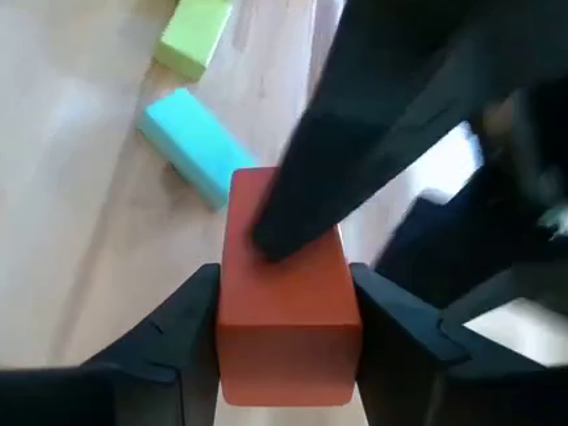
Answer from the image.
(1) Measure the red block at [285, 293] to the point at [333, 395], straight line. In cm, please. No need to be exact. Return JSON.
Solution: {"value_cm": 3}
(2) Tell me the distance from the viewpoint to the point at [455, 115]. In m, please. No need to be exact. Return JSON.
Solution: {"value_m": 0.09}
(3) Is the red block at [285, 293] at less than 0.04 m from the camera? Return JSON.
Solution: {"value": false}
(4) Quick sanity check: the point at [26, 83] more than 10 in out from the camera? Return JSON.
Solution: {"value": false}
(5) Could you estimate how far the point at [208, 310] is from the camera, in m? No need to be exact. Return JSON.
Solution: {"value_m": 0.08}
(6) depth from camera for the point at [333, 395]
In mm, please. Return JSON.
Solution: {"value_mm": 95}
